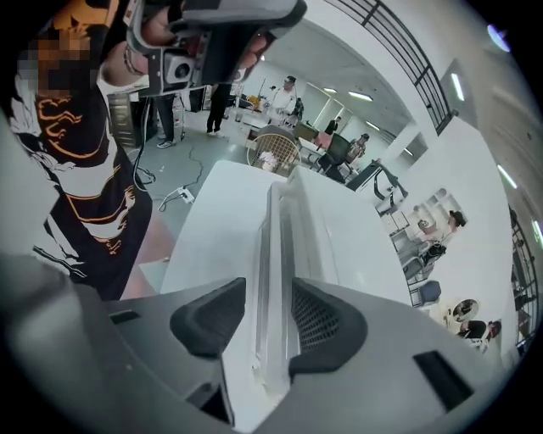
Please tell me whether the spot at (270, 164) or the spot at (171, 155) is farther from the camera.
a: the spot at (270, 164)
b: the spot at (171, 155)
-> b: the spot at (171, 155)
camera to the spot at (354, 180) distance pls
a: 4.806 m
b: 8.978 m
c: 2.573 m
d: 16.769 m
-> c: 2.573 m
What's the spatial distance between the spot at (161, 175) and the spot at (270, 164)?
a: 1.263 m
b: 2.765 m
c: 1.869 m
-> a: 1.263 m
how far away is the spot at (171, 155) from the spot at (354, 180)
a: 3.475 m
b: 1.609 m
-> a: 3.475 m
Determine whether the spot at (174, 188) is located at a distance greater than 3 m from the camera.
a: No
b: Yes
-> a: No
